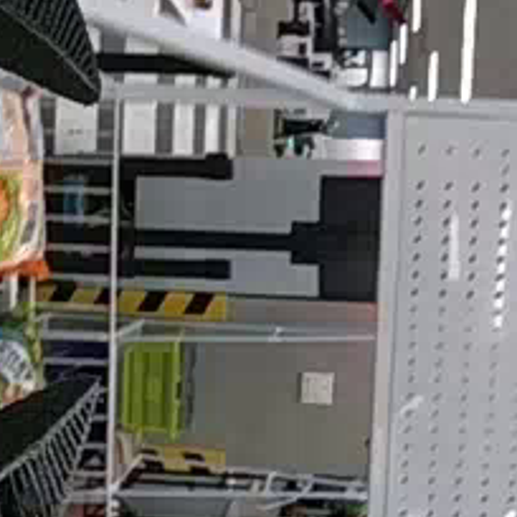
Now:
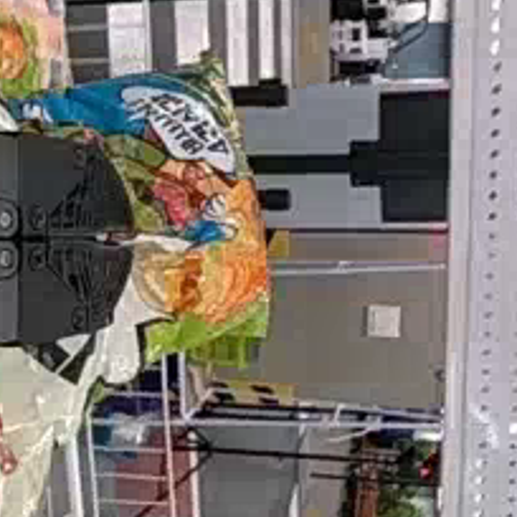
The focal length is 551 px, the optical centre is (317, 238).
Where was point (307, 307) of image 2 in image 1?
[242, 373]
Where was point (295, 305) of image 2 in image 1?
[230, 371]
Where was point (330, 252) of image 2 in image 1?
[268, 317]
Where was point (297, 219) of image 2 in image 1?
[236, 288]
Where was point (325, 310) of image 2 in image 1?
[260, 376]
